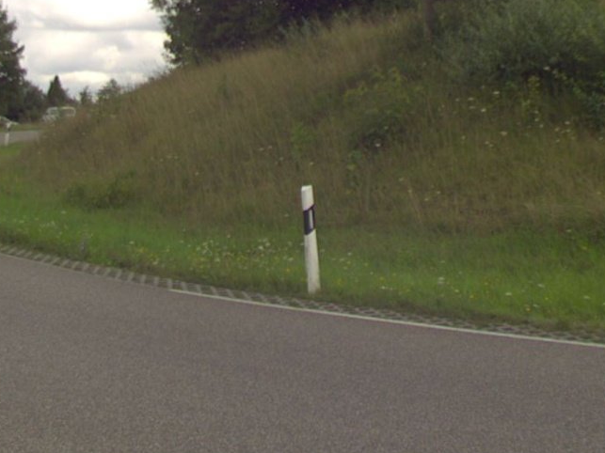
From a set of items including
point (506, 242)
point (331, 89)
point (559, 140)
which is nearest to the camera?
point (506, 242)

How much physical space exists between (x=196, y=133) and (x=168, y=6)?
1044 centimetres

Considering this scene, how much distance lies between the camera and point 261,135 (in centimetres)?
1672

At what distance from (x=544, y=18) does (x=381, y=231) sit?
15.9ft

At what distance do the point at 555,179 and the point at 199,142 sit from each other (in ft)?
23.0

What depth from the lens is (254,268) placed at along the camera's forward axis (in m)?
11.5

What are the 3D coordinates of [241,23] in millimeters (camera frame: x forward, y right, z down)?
(26811, -1774, -5738)

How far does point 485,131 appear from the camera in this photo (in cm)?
1449

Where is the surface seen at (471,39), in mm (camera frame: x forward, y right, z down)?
(16095, 2865, -3107)

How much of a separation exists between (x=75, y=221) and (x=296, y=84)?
5101mm

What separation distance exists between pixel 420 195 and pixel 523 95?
8.67ft

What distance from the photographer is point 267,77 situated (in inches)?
798

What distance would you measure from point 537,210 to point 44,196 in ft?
35.5

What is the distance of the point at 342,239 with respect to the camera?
13.1 metres

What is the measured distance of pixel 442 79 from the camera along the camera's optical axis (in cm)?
1663

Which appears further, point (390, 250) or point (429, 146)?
point (429, 146)

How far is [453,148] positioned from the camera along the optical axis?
46.6 ft

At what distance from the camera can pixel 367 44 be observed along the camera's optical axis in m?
20.7

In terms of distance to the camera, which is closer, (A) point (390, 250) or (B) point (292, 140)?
(A) point (390, 250)

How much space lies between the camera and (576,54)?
14.9 m

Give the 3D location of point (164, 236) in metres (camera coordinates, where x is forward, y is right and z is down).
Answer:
(14.32, -2.12, 0.14)

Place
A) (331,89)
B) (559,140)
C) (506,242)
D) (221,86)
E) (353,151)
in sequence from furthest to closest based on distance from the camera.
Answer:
1. (221,86)
2. (331,89)
3. (353,151)
4. (559,140)
5. (506,242)

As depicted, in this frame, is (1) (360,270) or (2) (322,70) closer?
(1) (360,270)
